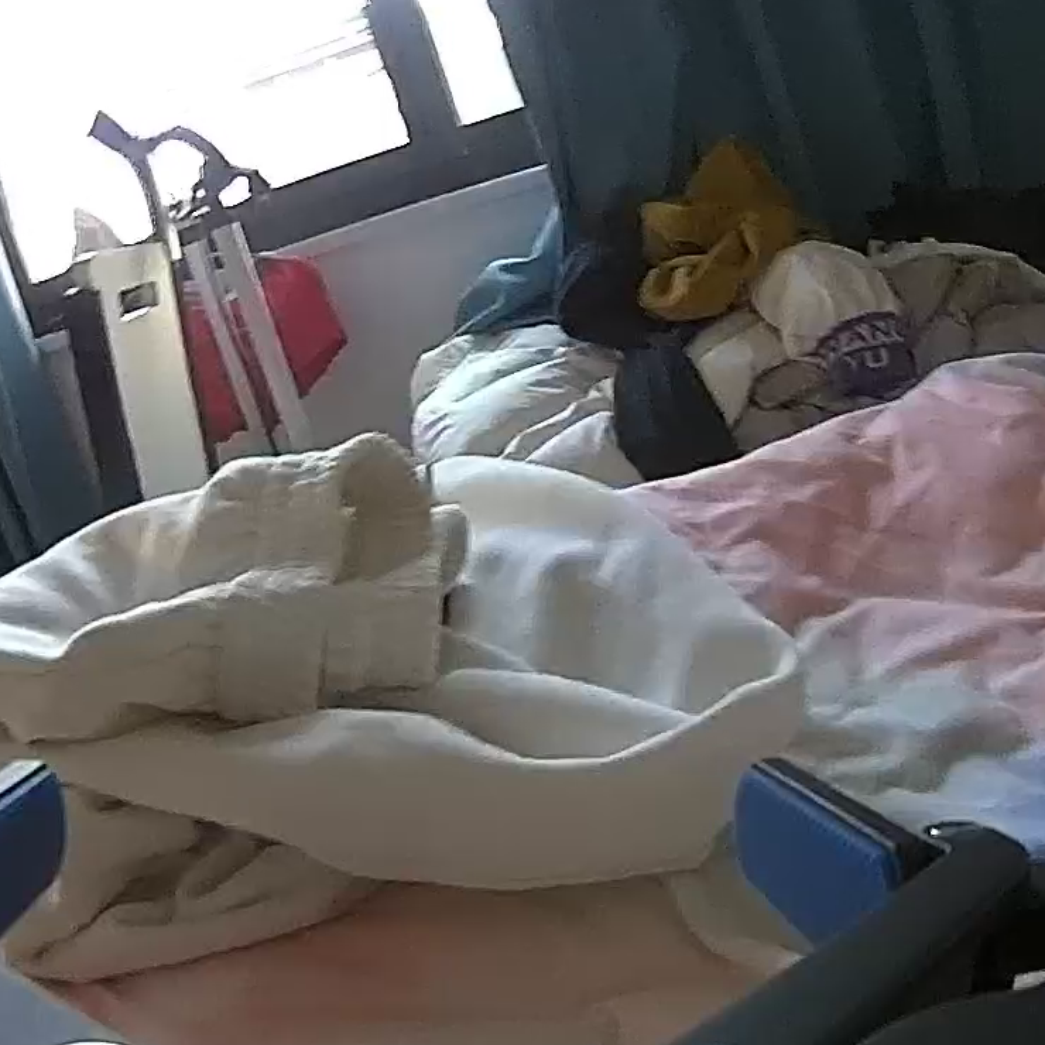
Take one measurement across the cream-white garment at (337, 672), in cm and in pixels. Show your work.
True span ≈ 18.7 cm
Edges: (333, 451), (343, 907)
Apparent span = √((343 − 333)² + (907 − 451)²) = 456 px
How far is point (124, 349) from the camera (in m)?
1.032
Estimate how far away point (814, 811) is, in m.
0.107
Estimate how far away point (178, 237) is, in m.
1.378
